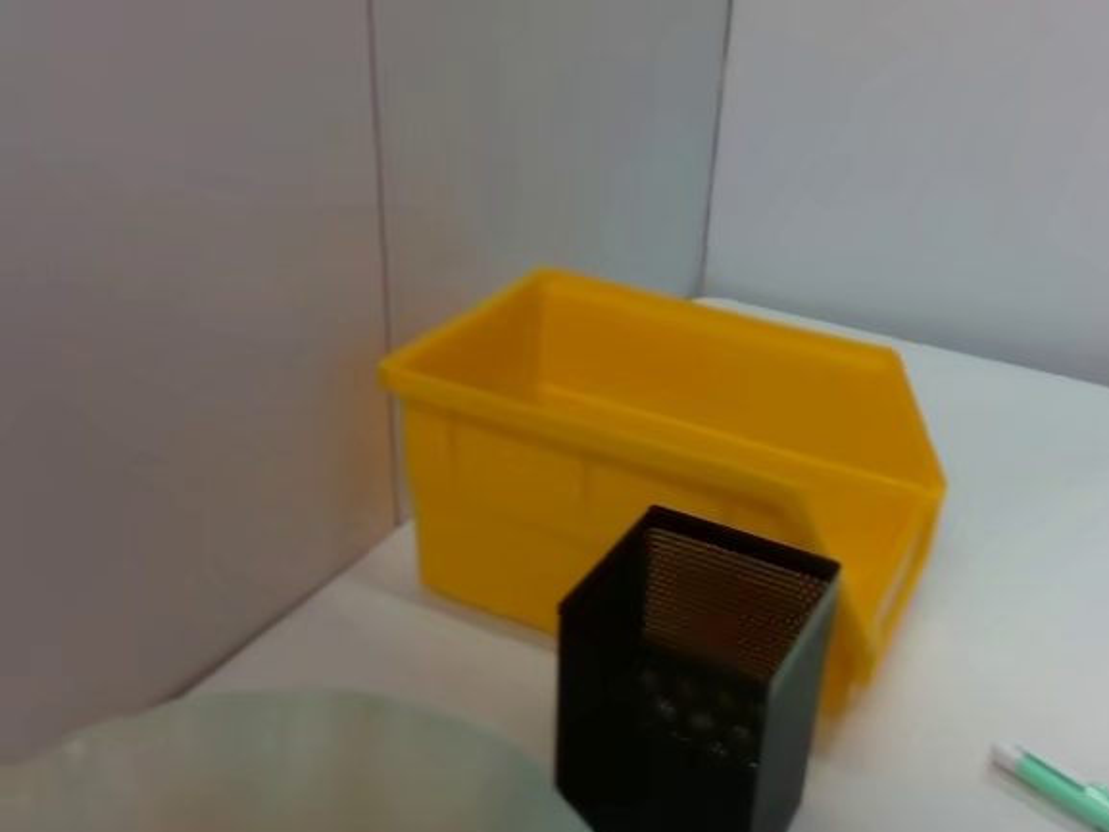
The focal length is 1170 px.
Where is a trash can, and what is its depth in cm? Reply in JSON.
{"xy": [654, 442], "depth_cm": 43.6}
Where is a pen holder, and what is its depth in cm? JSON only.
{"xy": [692, 752], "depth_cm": 36.2}
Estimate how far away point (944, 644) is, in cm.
53.4
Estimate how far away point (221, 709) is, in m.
0.388
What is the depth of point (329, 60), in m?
0.452
